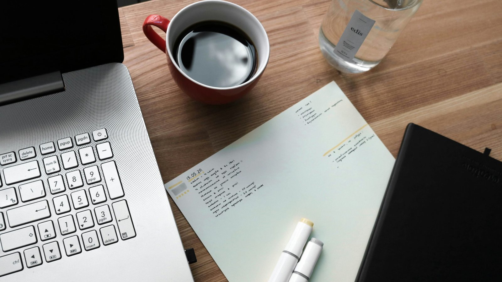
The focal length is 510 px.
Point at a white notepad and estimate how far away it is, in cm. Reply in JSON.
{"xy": [290, 190], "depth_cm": 51.2}
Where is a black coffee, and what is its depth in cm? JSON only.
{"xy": [216, 54], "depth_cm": 51.0}
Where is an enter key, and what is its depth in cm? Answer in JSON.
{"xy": [124, 219], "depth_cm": 44.3}
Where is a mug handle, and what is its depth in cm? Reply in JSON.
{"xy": [152, 32], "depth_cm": 47.8}
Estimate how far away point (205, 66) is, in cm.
50.4
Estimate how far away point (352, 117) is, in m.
0.55
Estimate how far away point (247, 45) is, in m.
0.51
